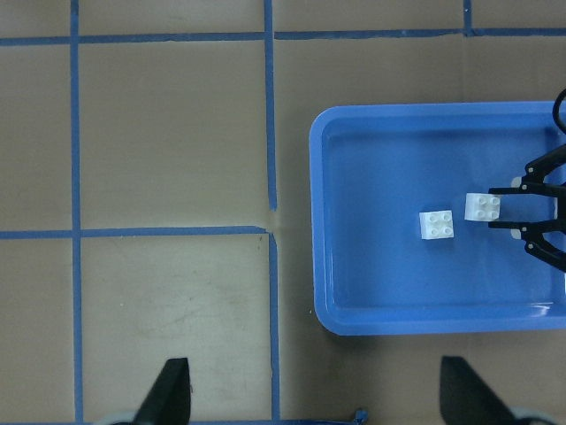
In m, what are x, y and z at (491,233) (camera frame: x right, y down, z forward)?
(0.251, 0.023, 0.500)

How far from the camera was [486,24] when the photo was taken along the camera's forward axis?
50.3 cm

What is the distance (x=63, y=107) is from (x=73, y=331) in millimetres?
274

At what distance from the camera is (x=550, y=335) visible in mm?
500

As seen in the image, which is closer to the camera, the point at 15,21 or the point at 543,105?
the point at 543,105

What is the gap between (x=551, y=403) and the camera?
499 millimetres

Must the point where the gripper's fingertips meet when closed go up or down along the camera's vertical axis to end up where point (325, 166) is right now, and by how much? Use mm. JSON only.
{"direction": "up", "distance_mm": 115}

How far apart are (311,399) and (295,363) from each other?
0.158 ft

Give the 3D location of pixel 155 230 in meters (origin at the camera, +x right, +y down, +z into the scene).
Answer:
(-0.159, 0.020, 0.501)

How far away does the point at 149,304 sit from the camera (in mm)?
500

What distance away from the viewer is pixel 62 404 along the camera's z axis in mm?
499

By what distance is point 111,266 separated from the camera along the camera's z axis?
0.50 m

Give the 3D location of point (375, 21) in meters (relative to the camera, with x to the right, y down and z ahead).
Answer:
(0.111, -0.236, 0.503)

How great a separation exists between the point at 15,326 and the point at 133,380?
0.523 ft

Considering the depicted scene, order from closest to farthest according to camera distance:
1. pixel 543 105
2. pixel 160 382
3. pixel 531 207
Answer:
pixel 160 382 < pixel 543 105 < pixel 531 207

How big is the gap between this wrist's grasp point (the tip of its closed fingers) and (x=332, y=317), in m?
0.32

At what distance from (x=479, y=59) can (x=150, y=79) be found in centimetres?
40.4

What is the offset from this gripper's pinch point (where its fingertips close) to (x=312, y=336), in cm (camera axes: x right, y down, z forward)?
(2.1, 9.1, 34.0)

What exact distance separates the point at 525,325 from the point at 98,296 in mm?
506

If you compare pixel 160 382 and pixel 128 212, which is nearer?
pixel 160 382

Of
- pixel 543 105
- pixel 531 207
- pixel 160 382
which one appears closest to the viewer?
pixel 160 382

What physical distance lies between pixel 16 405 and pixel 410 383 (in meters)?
0.48

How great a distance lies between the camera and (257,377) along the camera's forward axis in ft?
1.64

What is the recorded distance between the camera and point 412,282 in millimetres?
499

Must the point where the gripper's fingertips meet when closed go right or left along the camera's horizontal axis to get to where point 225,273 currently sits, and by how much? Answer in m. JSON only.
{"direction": "left", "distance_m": 0.085}

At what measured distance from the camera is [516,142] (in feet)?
1.64

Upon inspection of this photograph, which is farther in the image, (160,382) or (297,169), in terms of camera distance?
(297,169)
